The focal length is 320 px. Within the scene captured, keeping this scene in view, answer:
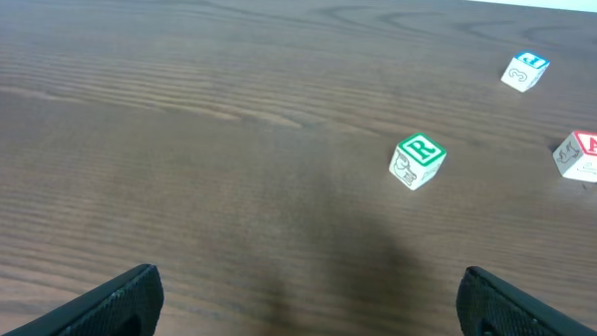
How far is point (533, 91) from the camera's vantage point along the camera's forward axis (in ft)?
1.19

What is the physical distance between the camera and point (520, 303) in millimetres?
69

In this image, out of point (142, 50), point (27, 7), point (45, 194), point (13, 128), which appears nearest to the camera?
point (45, 194)

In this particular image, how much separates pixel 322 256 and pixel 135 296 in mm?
159

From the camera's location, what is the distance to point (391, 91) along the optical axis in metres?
0.36

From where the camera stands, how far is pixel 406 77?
1.227ft

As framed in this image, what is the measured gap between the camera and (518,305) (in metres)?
0.07

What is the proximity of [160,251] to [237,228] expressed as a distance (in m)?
0.06

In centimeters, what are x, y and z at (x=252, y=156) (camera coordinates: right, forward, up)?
(-4.0, 28.9, 1.1)

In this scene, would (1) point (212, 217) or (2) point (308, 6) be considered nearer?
(1) point (212, 217)

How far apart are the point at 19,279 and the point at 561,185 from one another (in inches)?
16.59

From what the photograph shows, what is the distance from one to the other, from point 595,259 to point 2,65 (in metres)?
0.60

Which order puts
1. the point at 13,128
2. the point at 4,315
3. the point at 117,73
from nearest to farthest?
the point at 4,315
the point at 13,128
the point at 117,73

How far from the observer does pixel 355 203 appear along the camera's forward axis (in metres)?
0.26

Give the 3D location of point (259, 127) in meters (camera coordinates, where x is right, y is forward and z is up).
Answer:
(-0.037, 0.314, 0.039)

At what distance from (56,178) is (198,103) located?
0.14 meters

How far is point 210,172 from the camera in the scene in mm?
276

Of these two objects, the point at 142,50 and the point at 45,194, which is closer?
the point at 45,194

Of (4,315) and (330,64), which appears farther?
(330,64)

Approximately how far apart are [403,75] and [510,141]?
13.6 cm

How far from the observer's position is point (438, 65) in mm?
393

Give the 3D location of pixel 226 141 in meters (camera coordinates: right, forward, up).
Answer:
(-0.066, 0.300, 0.025)

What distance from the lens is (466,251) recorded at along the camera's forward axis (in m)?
0.23
